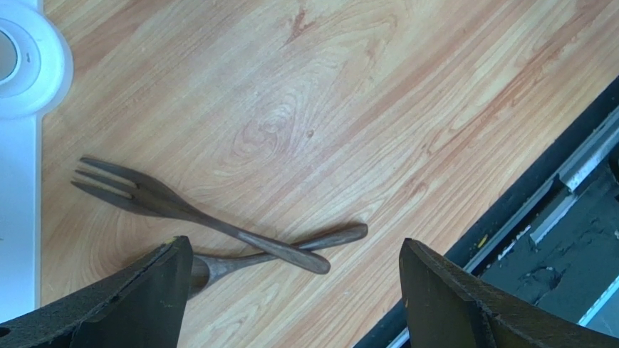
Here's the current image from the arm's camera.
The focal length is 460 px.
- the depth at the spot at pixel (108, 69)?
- Maybe 25.6cm.
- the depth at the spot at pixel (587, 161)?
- Maybe 40.4cm.
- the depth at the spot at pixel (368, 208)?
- Maybe 33.0cm.
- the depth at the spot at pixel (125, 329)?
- Maybe 9.1cm.
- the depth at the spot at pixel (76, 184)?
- Maybe 25.6cm.
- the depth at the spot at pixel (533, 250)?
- Maybe 39.2cm.
